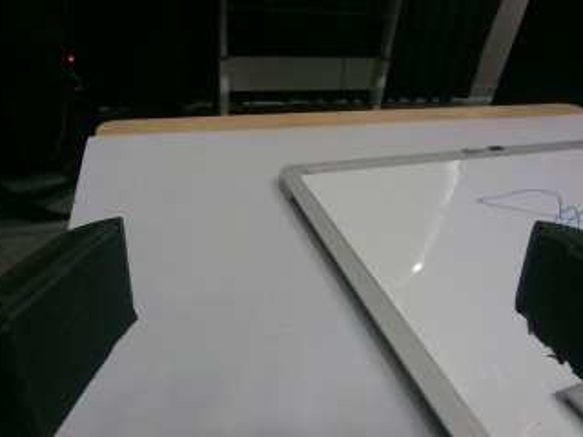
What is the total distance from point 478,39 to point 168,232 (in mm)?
2488

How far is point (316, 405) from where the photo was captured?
188mm

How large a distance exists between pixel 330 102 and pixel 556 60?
0.93 meters

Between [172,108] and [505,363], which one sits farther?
[172,108]

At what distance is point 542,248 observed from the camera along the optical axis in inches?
3.11

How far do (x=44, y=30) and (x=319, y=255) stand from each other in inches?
47.46

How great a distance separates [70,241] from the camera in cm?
7.4

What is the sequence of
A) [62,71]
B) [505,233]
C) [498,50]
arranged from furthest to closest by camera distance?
[498,50] > [62,71] > [505,233]

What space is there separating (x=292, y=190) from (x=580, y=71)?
1.30 m

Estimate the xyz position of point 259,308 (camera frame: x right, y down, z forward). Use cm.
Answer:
(-1.9, 5.4, 23.5)

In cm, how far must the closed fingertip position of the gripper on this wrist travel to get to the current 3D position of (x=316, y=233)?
18.7

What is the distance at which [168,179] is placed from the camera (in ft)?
1.15

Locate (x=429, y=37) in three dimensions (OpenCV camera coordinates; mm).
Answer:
(749, -989, 2152)

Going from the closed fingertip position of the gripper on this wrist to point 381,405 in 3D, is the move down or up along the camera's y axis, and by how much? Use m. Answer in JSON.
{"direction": "down", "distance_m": 0.084}

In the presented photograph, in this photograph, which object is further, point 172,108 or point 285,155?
point 172,108

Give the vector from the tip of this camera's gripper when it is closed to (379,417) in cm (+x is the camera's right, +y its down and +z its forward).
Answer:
(3.3, 8.7, 7.3)

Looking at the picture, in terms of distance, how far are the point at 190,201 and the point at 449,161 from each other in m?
0.26

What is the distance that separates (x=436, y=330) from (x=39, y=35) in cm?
129.0

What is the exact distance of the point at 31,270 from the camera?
63 mm

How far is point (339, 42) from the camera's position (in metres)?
1.82

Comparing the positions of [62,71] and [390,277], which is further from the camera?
[62,71]

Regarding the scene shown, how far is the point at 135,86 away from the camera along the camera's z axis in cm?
184.4

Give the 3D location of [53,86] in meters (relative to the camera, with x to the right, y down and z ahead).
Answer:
(-0.715, -0.398, 1.164)

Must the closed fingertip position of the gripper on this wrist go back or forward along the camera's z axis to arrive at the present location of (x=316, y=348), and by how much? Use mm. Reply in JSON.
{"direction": "forward", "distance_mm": 102}

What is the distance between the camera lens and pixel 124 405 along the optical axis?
0.591 feet

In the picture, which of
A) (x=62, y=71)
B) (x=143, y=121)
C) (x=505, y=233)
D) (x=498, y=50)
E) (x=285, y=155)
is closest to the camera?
(x=505, y=233)

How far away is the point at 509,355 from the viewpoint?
0.694 ft
